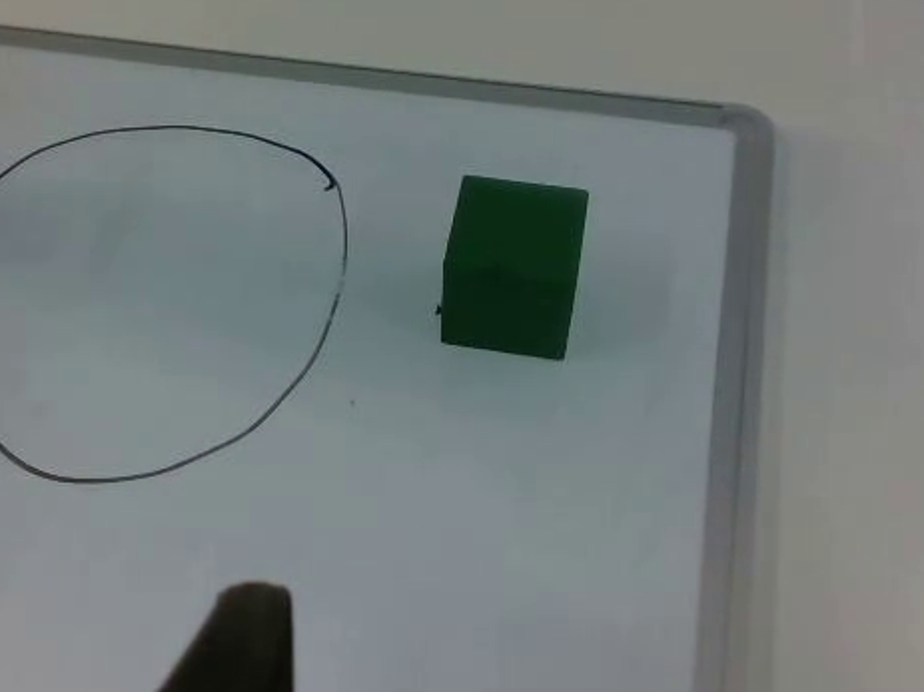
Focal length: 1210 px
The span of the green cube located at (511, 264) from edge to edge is 48 millimetres.
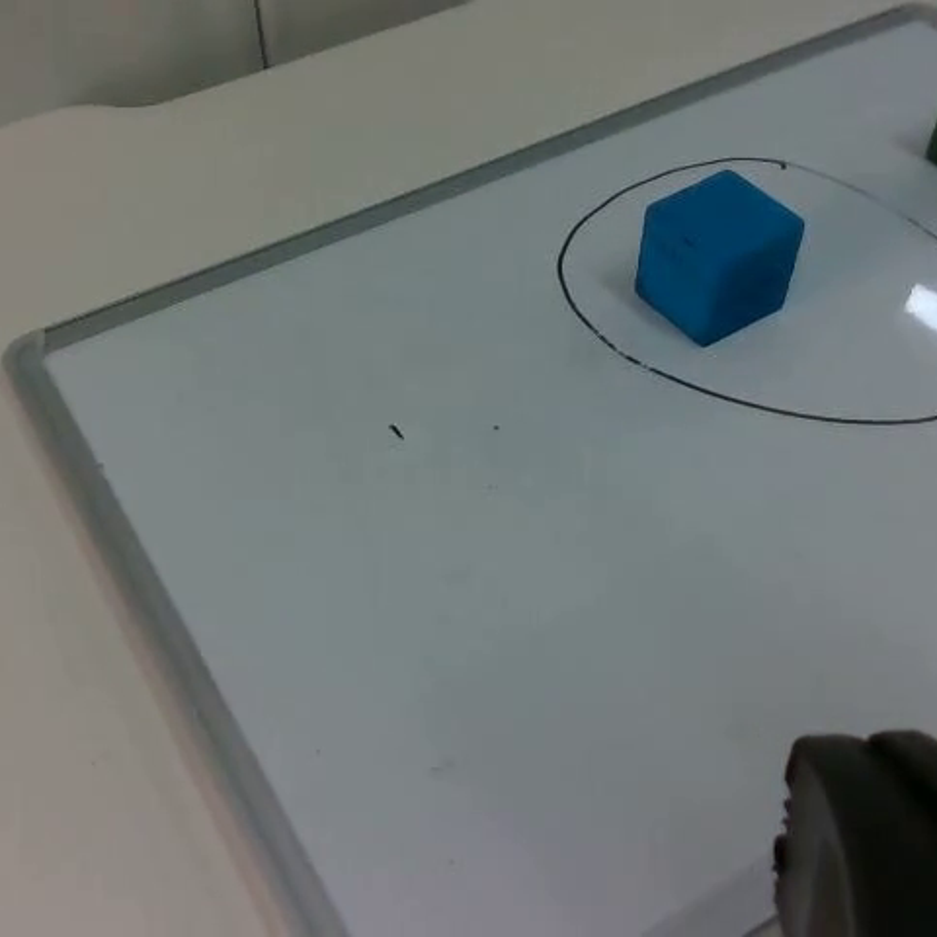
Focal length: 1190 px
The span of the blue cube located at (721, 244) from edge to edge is 78 millimetres.
